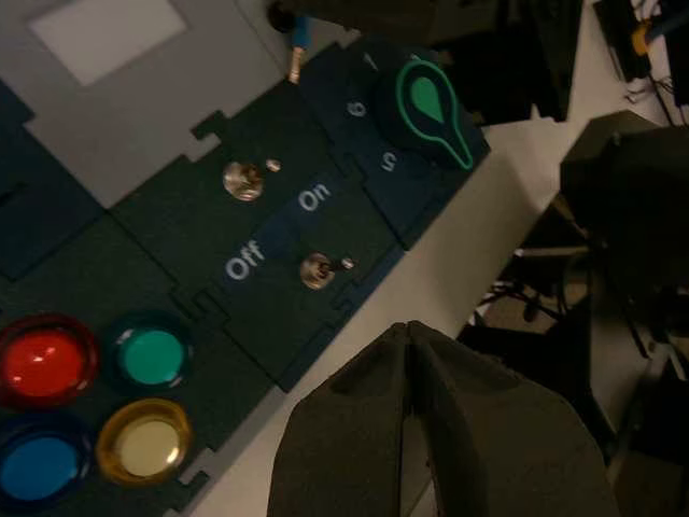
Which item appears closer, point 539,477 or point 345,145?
point 539,477

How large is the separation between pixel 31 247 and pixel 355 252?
5.29 inches

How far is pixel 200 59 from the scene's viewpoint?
0.647ft

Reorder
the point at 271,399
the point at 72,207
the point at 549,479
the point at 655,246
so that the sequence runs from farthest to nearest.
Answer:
the point at 655,246 → the point at 271,399 → the point at 72,207 → the point at 549,479

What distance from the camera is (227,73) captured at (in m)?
0.204

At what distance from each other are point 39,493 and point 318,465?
5.43 inches

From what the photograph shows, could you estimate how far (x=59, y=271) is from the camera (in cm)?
16.9

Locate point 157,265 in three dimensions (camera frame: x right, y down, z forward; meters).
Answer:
(-0.072, 0.003, 0.187)

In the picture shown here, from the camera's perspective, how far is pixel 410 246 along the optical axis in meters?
0.258

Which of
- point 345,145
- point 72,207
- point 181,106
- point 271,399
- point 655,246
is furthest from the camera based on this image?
point 655,246

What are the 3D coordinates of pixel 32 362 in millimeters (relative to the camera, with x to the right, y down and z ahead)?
(-101, 34, 158)

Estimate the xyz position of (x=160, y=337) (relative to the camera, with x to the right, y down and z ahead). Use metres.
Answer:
(-0.069, 0.030, 0.181)

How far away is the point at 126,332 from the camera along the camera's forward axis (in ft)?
0.581

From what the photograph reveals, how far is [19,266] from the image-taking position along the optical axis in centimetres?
16.3

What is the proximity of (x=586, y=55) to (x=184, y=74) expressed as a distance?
509 millimetres

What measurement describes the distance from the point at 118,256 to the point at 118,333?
28 millimetres

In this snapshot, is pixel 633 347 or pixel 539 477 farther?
pixel 633 347

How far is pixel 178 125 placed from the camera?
7.56 inches

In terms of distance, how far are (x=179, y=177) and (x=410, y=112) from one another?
0.378ft

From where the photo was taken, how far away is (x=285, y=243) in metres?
0.217

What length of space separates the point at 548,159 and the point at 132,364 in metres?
0.443

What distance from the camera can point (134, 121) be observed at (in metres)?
0.183

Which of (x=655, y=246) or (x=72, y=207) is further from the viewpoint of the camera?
(x=655, y=246)
